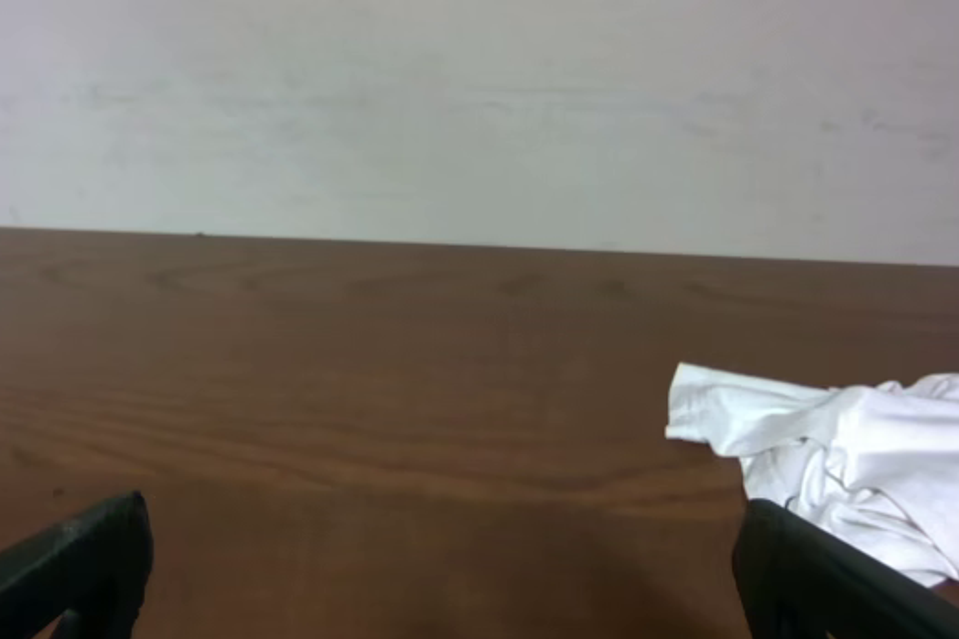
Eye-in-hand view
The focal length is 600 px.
sideways move needed to align with the white garment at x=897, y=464? Answer in millimeters. Roughly is fine. Tell me briefly.
Roughly 235 millimeters right.

Along the approach direction, how far is the white garment past the fingertips? Answer in millimeters. Roughly is fine. Tell me briefly.
About 179 millimeters.

